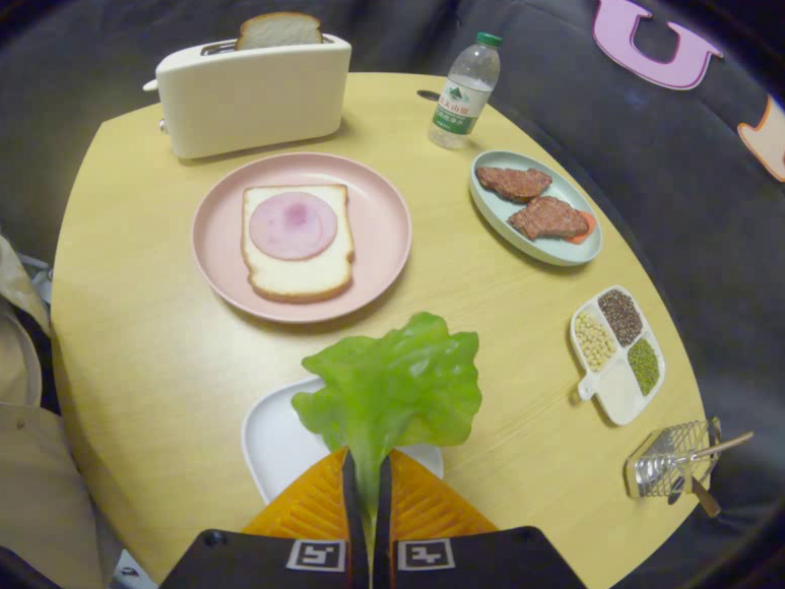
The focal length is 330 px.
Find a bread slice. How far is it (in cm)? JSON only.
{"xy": [297, 281], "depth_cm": 26.2}
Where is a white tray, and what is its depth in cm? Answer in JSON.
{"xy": [271, 439], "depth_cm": 22.5}
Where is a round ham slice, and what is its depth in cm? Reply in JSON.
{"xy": [293, 225], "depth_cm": 27.9}
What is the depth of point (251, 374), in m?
0.248
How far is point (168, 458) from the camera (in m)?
0.206
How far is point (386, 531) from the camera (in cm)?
7.7
